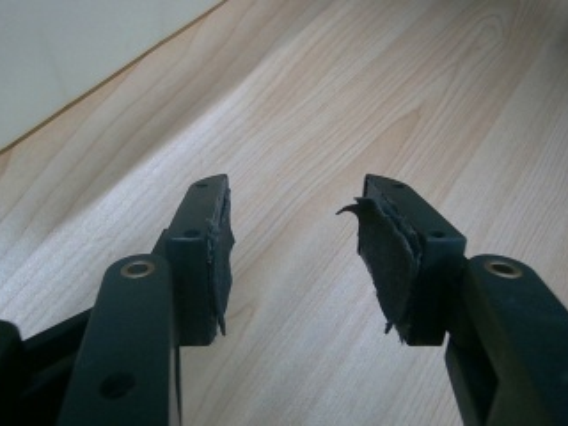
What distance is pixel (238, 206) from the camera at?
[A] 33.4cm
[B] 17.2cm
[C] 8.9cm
B
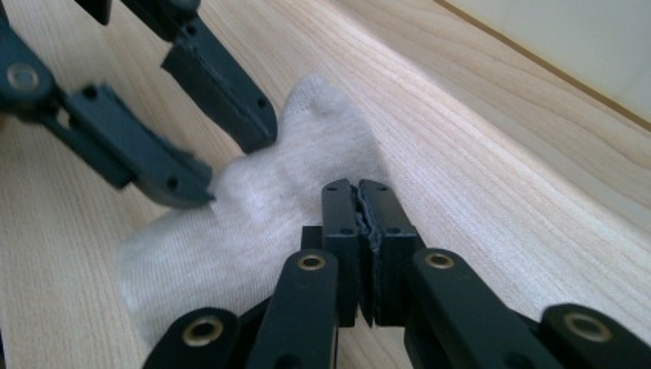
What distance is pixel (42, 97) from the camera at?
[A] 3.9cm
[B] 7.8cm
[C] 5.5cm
B
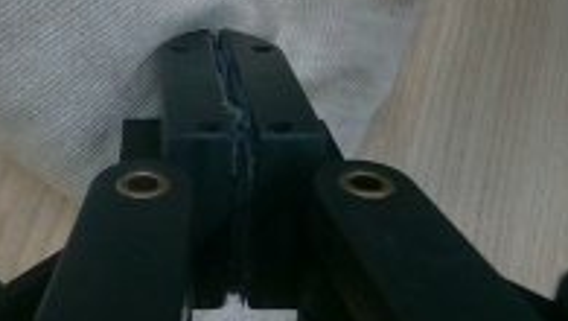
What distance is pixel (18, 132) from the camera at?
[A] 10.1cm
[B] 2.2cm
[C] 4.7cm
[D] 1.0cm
A
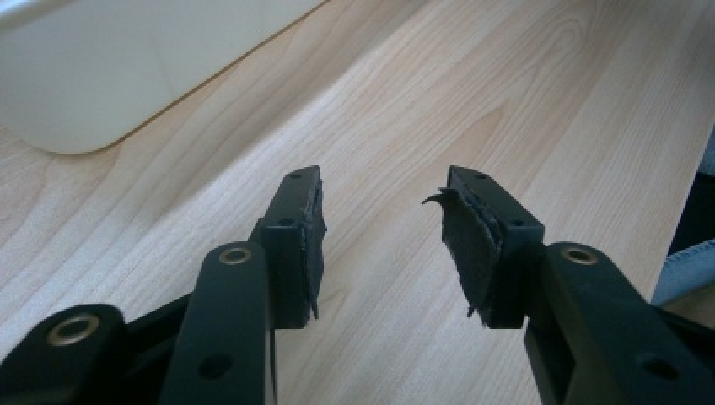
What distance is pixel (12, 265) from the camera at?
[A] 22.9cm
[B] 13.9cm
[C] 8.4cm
B
